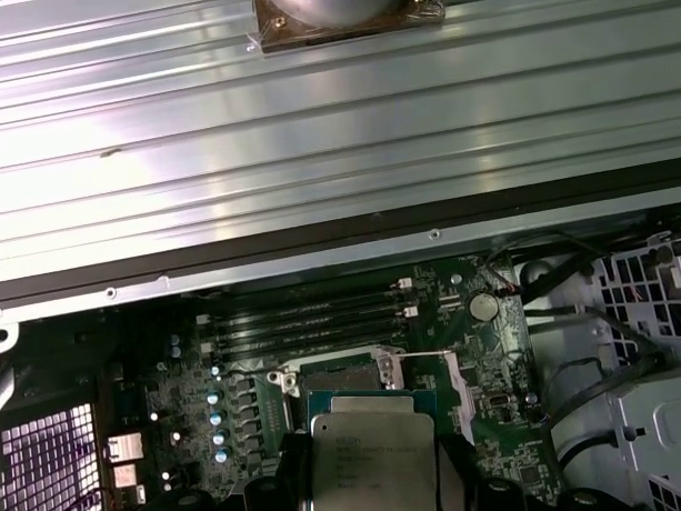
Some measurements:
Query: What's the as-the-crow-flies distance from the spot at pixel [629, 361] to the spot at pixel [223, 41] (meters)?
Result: 0.412 m
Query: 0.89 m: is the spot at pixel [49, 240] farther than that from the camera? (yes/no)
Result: No
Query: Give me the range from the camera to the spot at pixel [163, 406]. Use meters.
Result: 0.322 m
